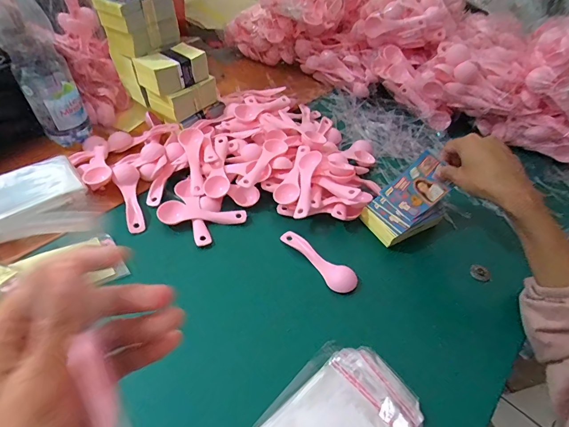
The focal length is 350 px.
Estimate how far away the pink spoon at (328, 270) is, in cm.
43.6
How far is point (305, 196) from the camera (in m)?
0.478
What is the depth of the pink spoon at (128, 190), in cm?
48.2
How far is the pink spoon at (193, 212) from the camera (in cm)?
47.2
